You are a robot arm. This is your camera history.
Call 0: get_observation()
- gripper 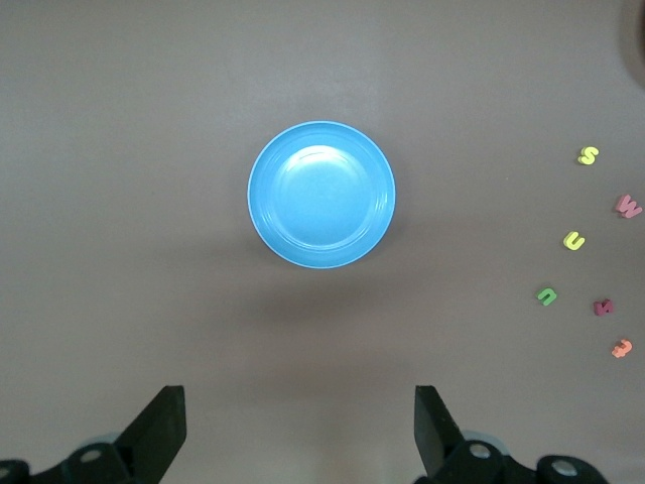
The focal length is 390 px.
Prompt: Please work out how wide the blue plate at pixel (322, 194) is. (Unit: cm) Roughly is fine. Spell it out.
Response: Twenty centimetres

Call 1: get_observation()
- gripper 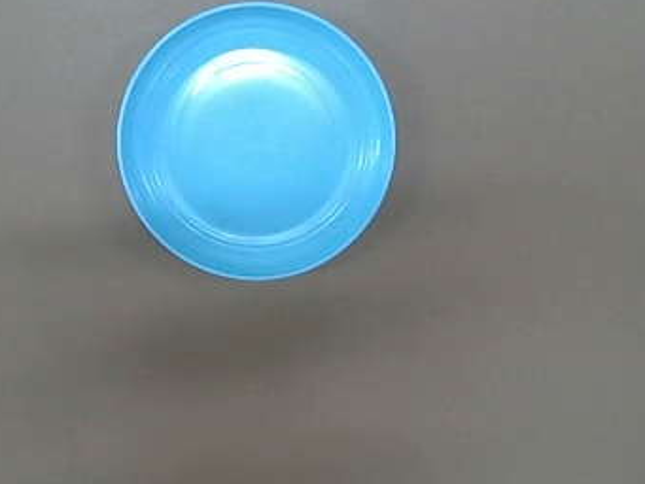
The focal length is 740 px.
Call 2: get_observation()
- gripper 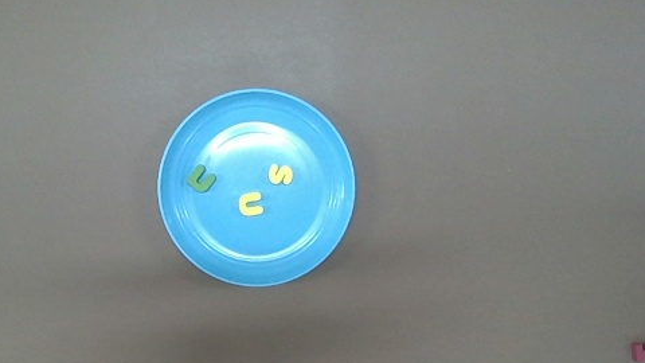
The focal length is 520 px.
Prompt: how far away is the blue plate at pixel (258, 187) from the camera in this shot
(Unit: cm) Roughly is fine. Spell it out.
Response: Fifty-four centimetres

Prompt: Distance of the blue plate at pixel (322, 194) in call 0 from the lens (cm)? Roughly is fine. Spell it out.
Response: Fifty-four centimetres

